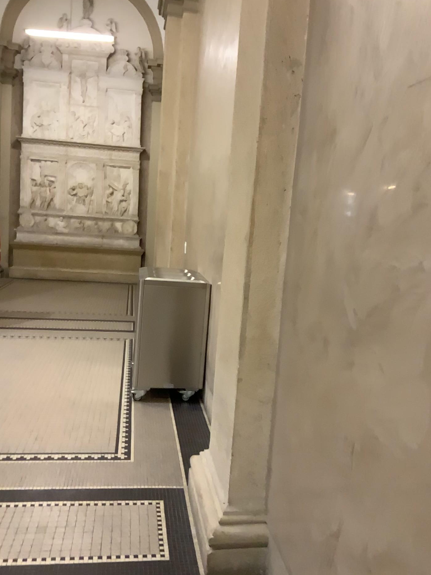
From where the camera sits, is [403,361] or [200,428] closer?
[403,361]

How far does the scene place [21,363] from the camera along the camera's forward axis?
4.76 m

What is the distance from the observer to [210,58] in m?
4.31

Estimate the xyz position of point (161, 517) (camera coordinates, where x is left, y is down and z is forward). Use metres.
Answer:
(0.27, 1.16, 2.54)

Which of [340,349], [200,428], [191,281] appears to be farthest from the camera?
[191,281]

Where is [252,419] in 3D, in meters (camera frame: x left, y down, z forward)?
(-0.16, 0.57, 2.17)

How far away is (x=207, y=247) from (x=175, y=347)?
868 mm

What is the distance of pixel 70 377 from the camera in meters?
4.48

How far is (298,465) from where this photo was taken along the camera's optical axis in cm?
183

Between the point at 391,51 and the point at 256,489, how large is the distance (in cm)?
177

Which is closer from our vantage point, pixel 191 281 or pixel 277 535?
pixel 277 535

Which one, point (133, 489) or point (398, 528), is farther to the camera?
point (133, 489)

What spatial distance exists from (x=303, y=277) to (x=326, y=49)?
816 mm

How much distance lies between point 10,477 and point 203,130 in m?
3.09

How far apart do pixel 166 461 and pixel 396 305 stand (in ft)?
7.49

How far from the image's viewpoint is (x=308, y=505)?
5.63 ft

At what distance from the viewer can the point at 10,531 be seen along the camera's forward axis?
2345 millimetres

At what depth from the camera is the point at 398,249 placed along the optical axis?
1.23 meters

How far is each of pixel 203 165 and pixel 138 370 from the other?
1810 mm

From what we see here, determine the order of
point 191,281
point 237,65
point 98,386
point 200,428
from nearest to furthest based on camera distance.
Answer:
point 237,65 < point 200,428 < point 191,281 < point 98,386

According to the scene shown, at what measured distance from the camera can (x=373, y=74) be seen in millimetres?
1403

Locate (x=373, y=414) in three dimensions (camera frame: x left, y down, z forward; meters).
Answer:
(-0.41, 0.33, 1.31)

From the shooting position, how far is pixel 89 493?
2699 millimetres
